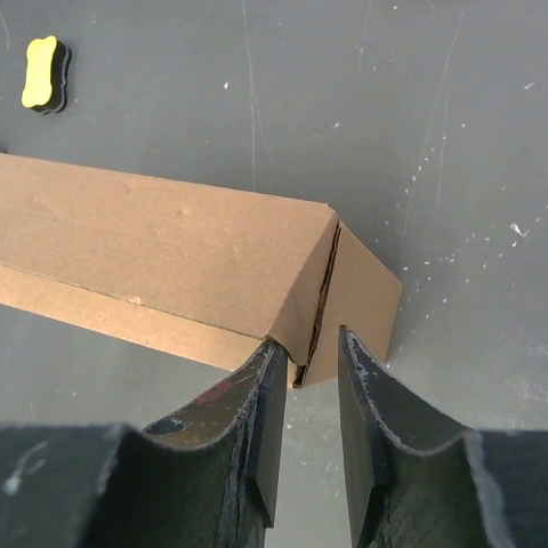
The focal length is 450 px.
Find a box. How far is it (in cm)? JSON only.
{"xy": [191, 271], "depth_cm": 15.0}
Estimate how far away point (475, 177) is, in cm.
32.3
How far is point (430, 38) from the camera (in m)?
0.346
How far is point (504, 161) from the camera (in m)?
0.319
